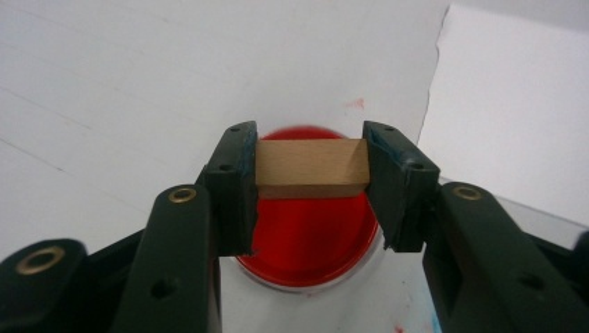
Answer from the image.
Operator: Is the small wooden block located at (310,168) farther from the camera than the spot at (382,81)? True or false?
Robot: False.
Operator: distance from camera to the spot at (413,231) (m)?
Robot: That's 0.078m.
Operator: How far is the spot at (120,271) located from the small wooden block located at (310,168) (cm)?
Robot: Around 5.5cm.
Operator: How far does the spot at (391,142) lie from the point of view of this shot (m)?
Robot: 0.087m, roughly.
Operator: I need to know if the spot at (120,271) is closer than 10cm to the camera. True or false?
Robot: True.
